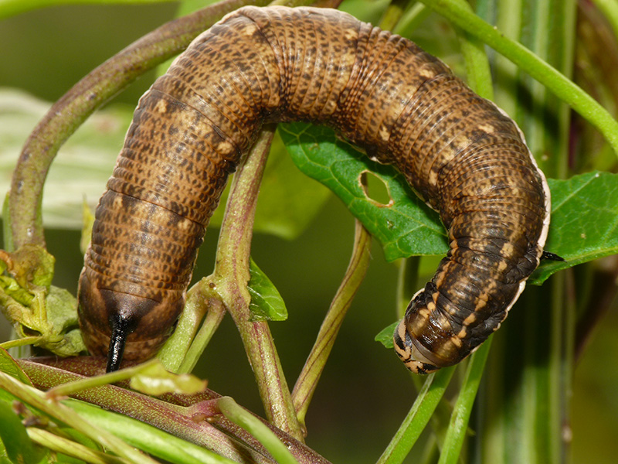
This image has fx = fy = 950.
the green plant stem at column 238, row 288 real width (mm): 3
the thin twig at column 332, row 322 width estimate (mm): 2
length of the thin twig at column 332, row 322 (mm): 21
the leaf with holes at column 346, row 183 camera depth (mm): 111
